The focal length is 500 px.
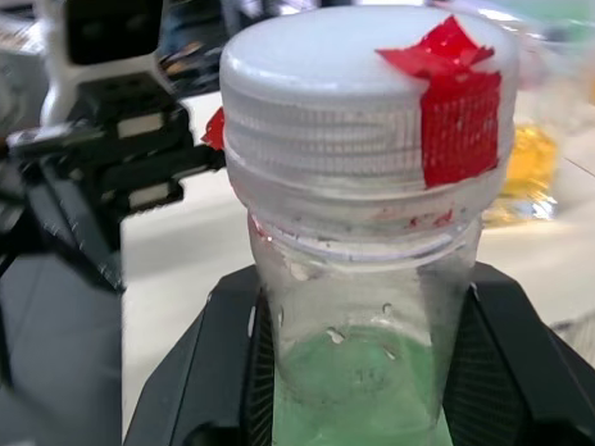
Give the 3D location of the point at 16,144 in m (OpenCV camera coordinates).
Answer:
(-0.117, -0.033, 0.211)

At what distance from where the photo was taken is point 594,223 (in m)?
0.376

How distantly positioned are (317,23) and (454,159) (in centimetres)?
2.9

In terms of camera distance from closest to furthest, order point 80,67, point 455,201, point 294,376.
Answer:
point 455,201, point 294,376, point 80,67

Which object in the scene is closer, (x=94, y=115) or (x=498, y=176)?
(x=498, y=176)

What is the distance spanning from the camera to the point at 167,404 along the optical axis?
6.0cm

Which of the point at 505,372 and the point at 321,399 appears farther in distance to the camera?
the point at 321,399

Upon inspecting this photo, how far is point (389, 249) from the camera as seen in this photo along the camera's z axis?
64mm

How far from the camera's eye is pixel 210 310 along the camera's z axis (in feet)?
0.236

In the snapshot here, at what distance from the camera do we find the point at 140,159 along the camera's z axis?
0.758ft

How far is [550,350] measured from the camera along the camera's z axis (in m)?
0.063

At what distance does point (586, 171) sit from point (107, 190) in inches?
15.59

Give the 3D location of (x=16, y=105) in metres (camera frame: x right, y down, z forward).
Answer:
(-0.162, -0.068, 0.292)

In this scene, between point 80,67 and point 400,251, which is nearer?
point 400,251

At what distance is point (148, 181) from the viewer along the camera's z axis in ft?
0.788

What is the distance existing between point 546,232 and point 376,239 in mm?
358

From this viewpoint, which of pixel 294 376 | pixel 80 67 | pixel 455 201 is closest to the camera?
pixel 455 201

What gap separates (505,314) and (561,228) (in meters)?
0.352

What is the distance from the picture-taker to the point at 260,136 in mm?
60

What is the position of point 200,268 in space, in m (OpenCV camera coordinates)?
(-0.072, 0.034, 0.375)

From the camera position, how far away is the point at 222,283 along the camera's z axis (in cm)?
7.8

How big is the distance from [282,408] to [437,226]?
45mm

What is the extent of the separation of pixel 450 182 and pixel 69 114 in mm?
211
